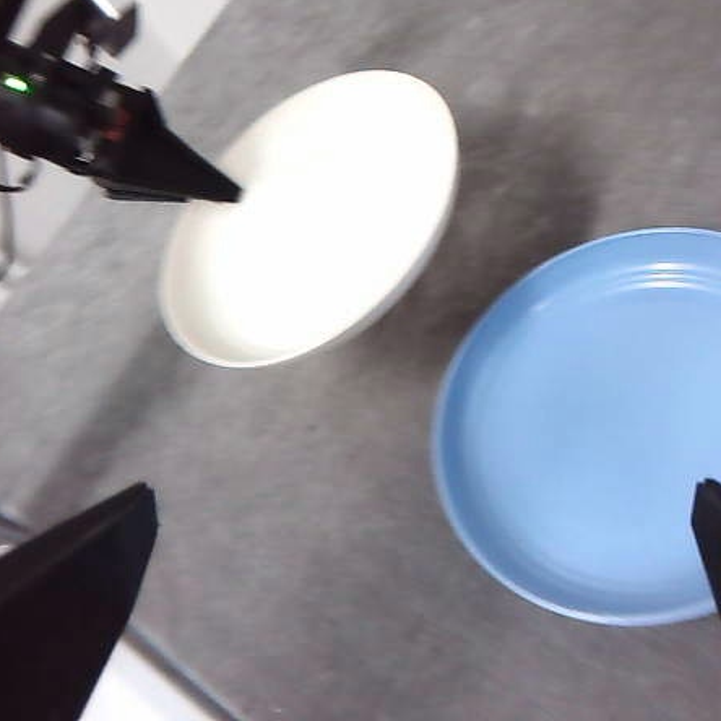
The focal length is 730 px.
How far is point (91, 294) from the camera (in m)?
0.690
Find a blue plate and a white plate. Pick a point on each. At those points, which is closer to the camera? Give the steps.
Blue plate: at (661, 359), depth ≈ 36.7 cm
White plate: at (275, 275), depth ≈ 42.0 cm
Comparison: 36.7 < 42.0
Closer: blue plate
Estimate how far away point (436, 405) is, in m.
0.427
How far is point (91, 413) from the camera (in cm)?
59.4
